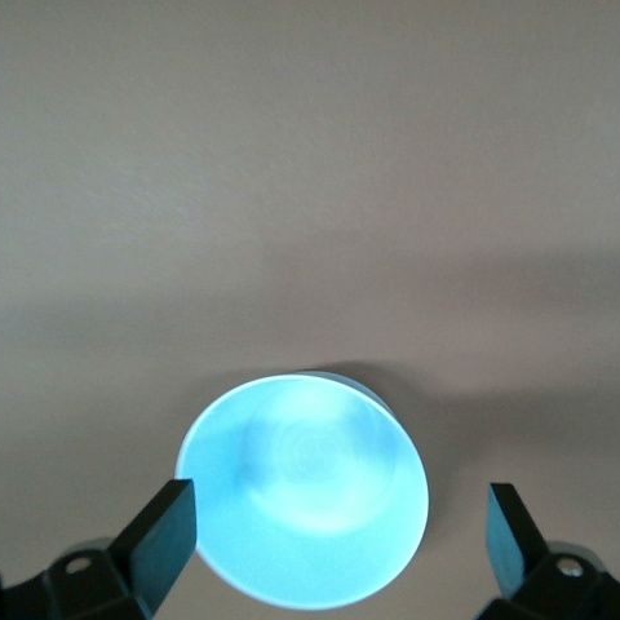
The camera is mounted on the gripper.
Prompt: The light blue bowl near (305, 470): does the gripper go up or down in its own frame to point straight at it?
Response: down

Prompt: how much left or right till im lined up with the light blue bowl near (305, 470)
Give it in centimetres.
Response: 2.9 to the left

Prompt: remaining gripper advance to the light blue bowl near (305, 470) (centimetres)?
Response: 10.6

